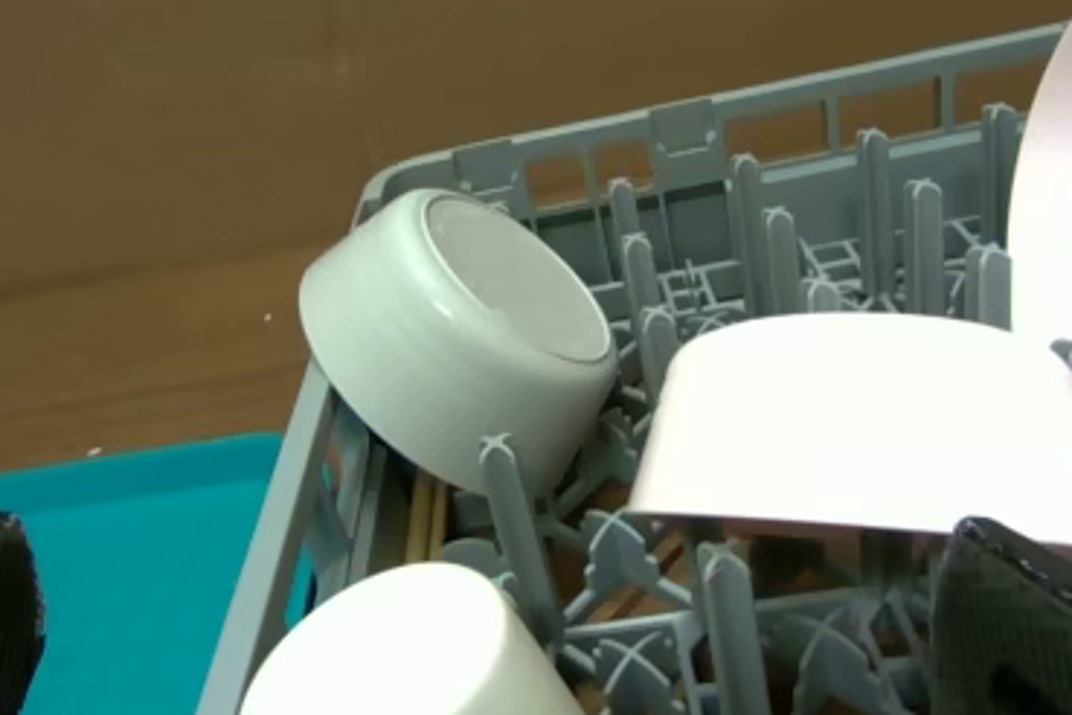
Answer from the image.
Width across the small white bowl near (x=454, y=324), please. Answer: For the small white bowl near (x=454, y=324), the width is 10.3 cm.
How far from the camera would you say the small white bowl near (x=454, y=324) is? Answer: The distance between the camera and the small white bowl near (x=454, y=324) comes out to 28.8 cm.
